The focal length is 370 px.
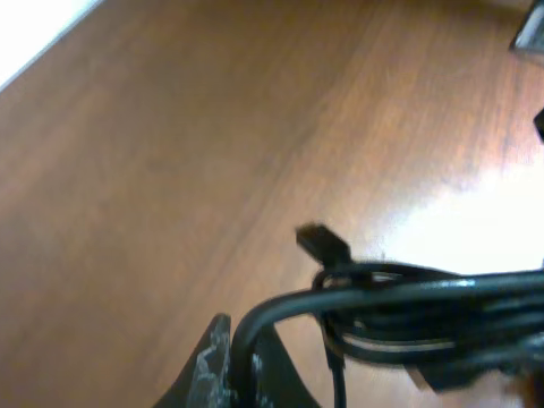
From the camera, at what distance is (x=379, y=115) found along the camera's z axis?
1.726 feet

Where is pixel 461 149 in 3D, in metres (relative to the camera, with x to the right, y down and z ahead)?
(0.253, -0.073, 0.510)

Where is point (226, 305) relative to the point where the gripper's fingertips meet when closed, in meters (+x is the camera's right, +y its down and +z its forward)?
(-0.040, 0.071, 0.285)

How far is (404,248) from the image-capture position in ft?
1.414

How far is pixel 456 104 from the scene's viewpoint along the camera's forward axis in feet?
1.801

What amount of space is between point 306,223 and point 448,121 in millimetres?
266

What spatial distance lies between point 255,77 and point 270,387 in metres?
0.528

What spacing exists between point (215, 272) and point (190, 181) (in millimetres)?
120

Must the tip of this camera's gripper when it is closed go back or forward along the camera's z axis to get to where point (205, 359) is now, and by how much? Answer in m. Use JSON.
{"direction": "back", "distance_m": 0.027}

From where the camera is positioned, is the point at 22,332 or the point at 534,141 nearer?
the point at 22,332

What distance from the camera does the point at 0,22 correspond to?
0.455 m

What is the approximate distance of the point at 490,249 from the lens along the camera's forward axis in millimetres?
442

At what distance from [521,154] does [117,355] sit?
555 millimetres

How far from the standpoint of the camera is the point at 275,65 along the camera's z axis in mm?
558

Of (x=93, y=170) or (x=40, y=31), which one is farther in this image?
(x=40, y=31)

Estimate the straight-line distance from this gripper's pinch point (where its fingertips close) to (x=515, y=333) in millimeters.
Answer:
75

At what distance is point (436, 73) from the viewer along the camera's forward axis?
22.74 inches

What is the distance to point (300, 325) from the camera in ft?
1.238

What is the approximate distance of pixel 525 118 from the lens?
547 mm

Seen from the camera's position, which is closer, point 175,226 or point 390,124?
point 175,226

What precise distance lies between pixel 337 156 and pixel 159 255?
0.834 feet

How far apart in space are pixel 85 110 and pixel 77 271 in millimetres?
232

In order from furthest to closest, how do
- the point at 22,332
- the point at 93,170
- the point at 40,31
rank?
the point at 40,31 → the point at 93,170 → the point at 22,332

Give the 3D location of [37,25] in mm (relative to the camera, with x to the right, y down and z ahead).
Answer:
(-342, -261, 509)

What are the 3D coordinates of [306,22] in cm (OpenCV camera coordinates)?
(5.6, -30.1, 61.3)

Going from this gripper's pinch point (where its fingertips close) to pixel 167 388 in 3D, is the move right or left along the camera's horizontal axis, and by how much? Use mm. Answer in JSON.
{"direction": "left", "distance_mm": 90}

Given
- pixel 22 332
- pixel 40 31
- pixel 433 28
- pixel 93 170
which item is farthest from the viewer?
pixel 433 28
